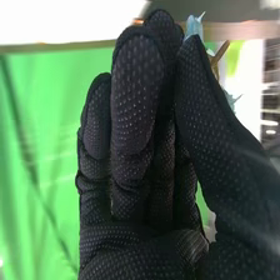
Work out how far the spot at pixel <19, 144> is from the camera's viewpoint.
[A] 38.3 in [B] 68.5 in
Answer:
[A]
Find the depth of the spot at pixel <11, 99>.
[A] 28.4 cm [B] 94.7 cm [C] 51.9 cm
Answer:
[B]
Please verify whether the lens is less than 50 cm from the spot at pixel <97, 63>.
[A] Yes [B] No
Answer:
[B]
